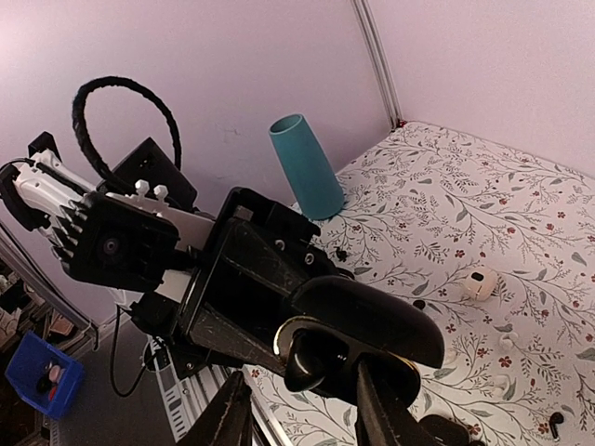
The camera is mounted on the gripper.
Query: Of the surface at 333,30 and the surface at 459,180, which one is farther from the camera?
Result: The surface at 333,30.
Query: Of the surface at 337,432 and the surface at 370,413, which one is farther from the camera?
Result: The surface at 337,432.
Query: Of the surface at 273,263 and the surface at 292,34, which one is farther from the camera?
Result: The surface at 292,34.
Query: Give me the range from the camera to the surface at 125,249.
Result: ~11.7 centimetres.
